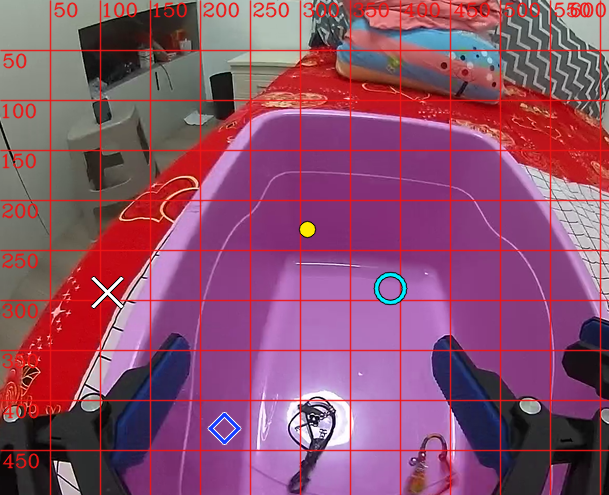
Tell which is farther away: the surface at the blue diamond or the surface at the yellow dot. The surface at the yellow dot, I'd say.
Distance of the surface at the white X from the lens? 36.3 cm or so.
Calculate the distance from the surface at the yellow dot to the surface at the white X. It's about 27.7 cm.
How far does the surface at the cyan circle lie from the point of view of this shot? Depth: 37.1 cm.
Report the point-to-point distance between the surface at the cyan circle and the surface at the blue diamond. Close to 24.9 cm.
